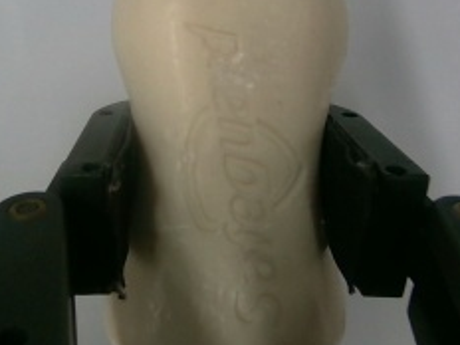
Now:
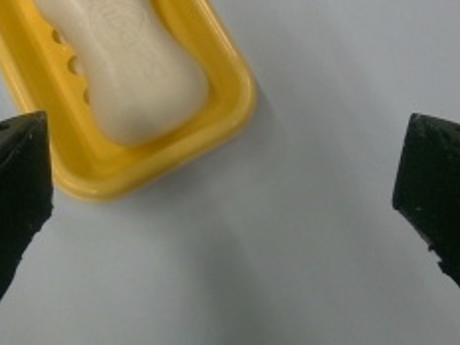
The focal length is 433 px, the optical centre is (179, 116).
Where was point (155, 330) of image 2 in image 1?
[110, 27]
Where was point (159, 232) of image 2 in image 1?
out of view
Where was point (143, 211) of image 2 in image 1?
out of view
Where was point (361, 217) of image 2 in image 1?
out of view
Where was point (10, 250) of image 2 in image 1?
on the gripper
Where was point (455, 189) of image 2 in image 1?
on the gripper
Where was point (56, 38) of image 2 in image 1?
out of view
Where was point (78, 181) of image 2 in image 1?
out of view
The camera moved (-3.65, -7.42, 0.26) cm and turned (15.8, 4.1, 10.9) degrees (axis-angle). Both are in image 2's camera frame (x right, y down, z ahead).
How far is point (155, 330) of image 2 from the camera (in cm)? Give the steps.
Match in image 1: (110, 27)
Lens distortion: small
Without the rotation = (110, 27) rotated by (-15.8, -4.1, -10.9) degrees = (75, 164)
Shift in y = 164 - 330 = -166 px
Pixels from centre = 164 - 116 = 48 px
Depth = (focal length * move down - pixels from centre * move ahead) / shift = (433 * (-7.42) - 48 * 0.26) / (-166) = (-3212.86 - 12.48) / (-166) = -3225.34 / (-166) = 19.4 cm
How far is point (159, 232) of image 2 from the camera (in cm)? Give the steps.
Match in image 1: out of view, so can't triangulate
Depth ~ 20.3 cm
